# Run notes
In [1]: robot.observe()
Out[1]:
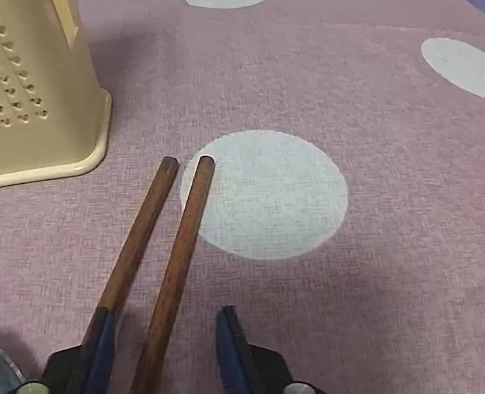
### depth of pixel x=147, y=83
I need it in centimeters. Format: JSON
{"result_cm": 21.4}

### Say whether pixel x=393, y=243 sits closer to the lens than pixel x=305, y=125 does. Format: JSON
{"result": true}

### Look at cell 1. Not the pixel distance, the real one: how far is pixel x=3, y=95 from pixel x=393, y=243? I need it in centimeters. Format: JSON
{"result_cm": 16.6}

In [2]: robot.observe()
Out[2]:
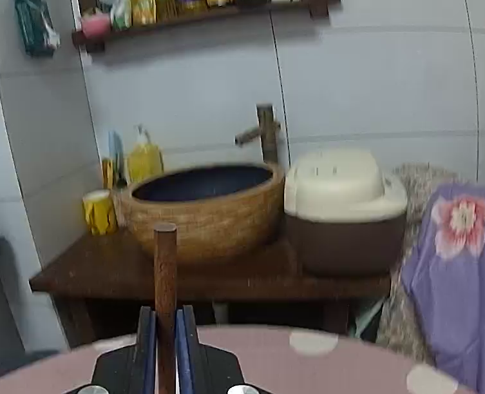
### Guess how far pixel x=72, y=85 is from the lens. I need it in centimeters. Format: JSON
{"result_cm": 106.8}

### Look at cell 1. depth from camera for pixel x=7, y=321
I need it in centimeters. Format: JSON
{"result_cm": 12.9}

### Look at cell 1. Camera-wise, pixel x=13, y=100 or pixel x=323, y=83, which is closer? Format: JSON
{"result": "pixel x=13, y=100"}

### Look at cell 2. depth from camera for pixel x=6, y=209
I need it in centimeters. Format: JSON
{"result_cm": 84.3}

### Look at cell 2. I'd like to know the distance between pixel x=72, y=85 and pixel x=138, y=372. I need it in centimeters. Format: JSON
{"result_cm": 115.5}

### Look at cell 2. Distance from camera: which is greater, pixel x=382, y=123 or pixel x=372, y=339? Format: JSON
{"result": "pixel x=382, y=123"}

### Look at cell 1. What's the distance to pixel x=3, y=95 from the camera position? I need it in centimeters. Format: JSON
{"result_cm": 13.3}

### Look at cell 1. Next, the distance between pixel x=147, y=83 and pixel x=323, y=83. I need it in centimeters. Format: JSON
{"result_cm": 9.9}

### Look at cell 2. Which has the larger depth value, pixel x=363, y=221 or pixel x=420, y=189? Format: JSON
{"result": "pixel x=420, y=189"}

